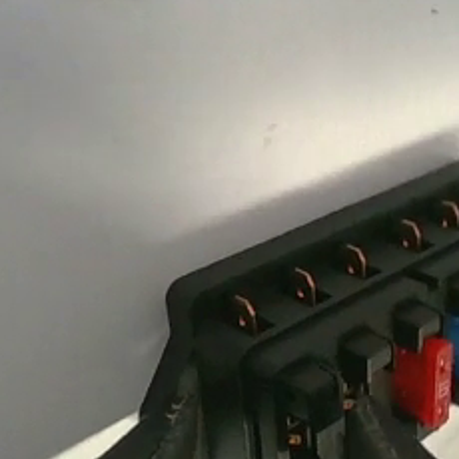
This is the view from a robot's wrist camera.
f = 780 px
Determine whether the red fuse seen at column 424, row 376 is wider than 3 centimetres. No
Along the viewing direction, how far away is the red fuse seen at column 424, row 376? 0.161 metres from the camera.
